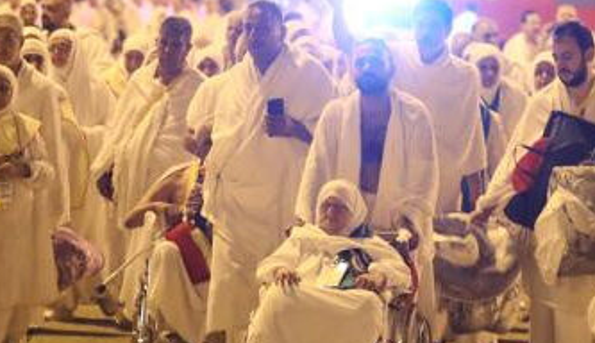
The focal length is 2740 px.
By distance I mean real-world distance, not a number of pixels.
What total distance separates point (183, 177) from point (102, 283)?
240 centimetres

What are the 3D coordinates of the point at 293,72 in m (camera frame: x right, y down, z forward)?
(-0.02, -0.49, 13.68)

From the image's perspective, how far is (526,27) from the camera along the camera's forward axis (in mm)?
32316

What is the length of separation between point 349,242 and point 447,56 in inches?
167

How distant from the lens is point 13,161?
562 inches

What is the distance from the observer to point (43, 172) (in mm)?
14336

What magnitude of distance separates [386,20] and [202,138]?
713 inches

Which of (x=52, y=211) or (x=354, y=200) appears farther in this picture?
(x=52, y=211)

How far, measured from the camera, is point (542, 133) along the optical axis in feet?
43.6

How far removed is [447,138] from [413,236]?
130 inches

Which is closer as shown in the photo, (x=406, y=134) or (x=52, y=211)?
(x=406, y=134)

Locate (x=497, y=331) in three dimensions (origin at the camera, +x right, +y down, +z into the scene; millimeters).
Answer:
(1081, 864, 14818)

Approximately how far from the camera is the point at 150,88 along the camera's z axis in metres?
16.4

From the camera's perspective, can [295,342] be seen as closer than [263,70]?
Yes

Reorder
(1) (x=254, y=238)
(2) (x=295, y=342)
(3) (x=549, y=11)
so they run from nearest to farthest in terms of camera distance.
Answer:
(2) (x=295, y=342), (1) (x=254, y=238), (3) (x=549, y=11)

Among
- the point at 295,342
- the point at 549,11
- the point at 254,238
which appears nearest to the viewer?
the point at 295,342

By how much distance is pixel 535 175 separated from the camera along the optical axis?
13.2m

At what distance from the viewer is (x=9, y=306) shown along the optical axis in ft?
47.1

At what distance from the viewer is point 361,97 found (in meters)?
12.5

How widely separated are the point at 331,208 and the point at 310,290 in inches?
21.7

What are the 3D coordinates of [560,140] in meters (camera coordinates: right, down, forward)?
(1.25, -0.15, 13.08)

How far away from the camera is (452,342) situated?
53.7ft

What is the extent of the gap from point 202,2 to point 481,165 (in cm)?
3985
